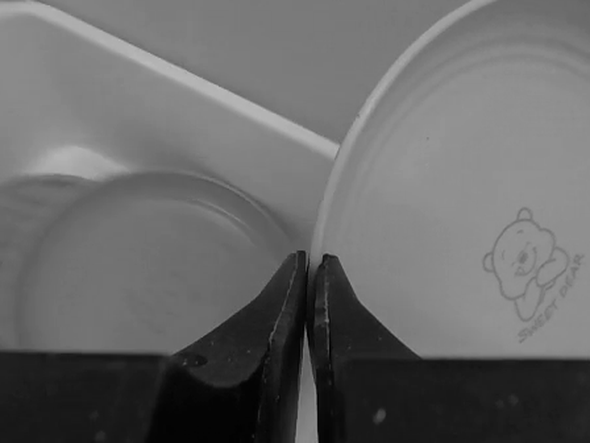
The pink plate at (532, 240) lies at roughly 18.4 centimeters from the camera.
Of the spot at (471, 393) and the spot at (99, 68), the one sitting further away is the spot at (99, 68).
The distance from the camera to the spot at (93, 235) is 38.6 centimeters.
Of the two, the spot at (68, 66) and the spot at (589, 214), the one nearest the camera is the spot at (589, 214).
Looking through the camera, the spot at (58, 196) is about 41.0 centimeters away.
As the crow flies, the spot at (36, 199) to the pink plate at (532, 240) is 35.7 centimeters.
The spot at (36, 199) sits 40.2 centimeters from the camera.
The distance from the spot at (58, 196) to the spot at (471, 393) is 42.5 centimeters.
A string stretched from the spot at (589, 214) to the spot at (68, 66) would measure 36.3 centimeters.
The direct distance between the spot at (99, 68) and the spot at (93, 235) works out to 12.0 centimeters.
